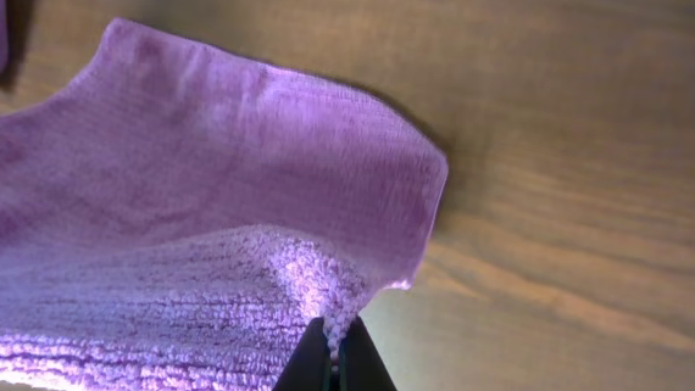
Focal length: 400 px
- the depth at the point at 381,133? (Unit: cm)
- About 27.3 cm
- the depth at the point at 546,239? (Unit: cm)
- About 25.6 cm
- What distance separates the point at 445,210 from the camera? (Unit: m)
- About 0.268 m
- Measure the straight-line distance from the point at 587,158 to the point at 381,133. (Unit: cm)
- About 13.2 cm
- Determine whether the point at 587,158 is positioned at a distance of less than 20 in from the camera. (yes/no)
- Yes
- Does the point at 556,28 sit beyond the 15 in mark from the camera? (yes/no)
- No
